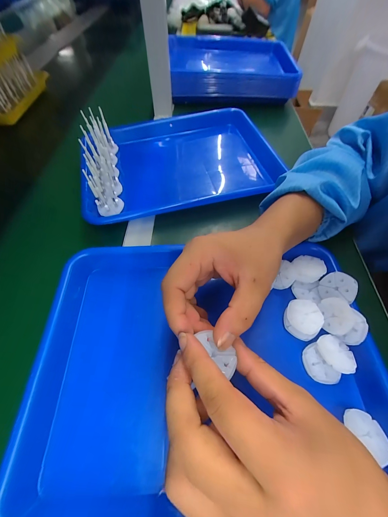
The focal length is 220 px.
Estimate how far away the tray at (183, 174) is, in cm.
38.2
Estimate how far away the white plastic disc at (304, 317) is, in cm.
24.0
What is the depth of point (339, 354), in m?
0.216
